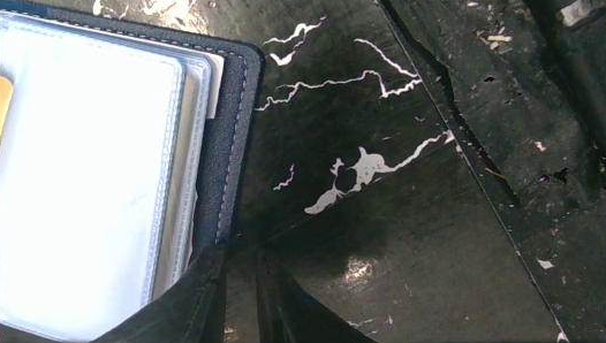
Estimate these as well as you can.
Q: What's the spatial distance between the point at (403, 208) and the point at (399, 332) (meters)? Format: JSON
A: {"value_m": 0.042}
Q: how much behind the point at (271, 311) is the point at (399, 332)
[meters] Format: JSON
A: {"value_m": 0.063}
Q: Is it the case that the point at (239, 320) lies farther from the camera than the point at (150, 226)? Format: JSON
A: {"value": true}
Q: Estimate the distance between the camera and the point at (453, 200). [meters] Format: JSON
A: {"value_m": 0.144}
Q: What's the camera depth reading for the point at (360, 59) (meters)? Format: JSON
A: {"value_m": 0.132}
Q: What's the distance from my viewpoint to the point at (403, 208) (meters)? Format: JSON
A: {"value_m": 0.145}
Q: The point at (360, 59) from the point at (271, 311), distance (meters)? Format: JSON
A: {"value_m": 0.070}
